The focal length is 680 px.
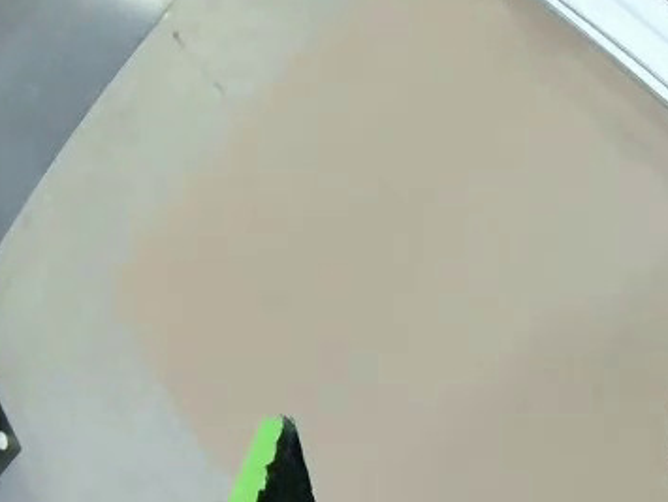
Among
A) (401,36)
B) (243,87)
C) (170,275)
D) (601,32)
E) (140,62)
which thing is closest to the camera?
(601,32)

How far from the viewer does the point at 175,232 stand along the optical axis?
66.8 cm

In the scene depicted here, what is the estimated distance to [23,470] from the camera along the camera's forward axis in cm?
202.4

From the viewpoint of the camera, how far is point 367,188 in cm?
57.7

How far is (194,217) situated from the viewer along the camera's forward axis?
65.7 cm

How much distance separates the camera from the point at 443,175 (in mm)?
548

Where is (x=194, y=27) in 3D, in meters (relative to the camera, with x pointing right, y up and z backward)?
(-0.397, 0.607, -1.793)

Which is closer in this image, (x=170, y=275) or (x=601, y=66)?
(x=601, y=66)

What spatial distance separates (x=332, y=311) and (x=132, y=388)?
4.495 feet

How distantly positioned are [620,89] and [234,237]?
1.200ft

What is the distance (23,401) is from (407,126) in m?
1.911

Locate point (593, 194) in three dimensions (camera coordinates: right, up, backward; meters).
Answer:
(0.198, 0.042, -0.494)

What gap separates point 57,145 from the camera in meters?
2.007

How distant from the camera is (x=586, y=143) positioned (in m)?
0.498

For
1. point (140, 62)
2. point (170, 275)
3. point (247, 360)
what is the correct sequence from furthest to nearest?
point (140, 62)
point (170, 275)
point (247, 360)

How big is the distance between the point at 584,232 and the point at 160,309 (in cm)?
41.2

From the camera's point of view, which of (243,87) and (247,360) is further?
(243,87)

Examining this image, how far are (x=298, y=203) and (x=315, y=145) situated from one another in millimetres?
54

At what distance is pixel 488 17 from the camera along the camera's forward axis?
1.763ft

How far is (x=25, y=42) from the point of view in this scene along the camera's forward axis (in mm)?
2144

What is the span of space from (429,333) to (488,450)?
0.348 feet

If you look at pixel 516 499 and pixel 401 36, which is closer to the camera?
pixel 516 499

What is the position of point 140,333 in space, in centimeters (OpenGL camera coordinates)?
(-20.1, -8.6, -68.3)
